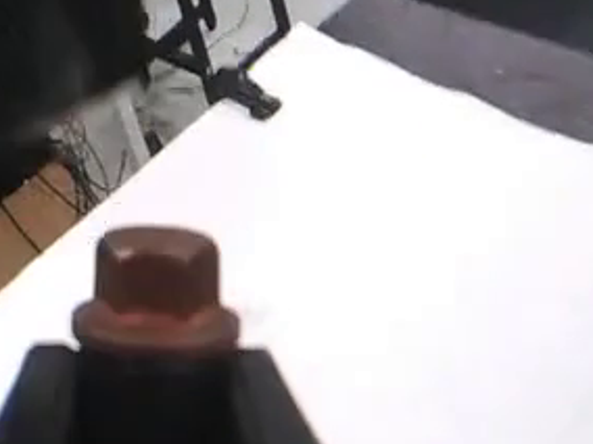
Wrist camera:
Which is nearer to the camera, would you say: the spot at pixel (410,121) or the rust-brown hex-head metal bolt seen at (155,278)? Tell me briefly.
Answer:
The rust-brown hex-head metal bolt seen at (155,278) is closer to the camera.
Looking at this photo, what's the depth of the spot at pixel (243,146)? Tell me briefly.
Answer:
Depth: 59.9 cm.
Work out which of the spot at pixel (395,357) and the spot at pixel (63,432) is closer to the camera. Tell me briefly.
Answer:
The spot at pixel (63,432) is nearer.
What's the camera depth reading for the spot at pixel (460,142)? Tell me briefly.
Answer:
54.5 cm.
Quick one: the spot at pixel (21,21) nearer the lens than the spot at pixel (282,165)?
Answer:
Yes
